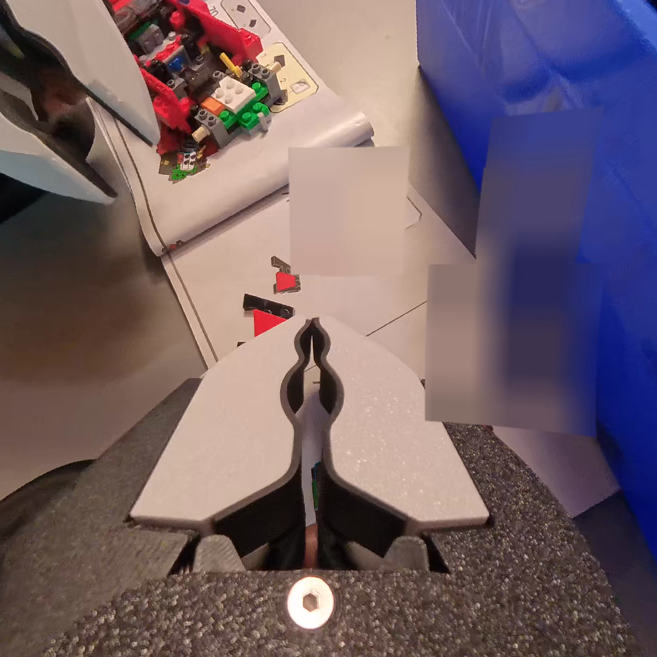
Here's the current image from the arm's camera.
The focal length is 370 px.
Of the two, the point at column 356, row 308 and the point at column 313, row 597, the one nearest the camera is the point at column 313, row 597.
The camera sees the point at column 138, row 174 at a depth of 22 centimetres.
Between the point at column 462, row 146 and the point at column 322, row 355, the more distant from the lens is the point at column 462, row 146.
Along the camera's viewing axis, the point at column 269, row 93 is 21 centimetres out.
The estimated depth of the point at column 6, row 301 from the camera is 20 centimetres.
The distance of the point at column 6, row 301 from the point at column 356, row 308 is about 19 centimetres.
The actual distance between the point at column 269, row 93 and the point at column 138, row 174 is close to 9 centimetres.
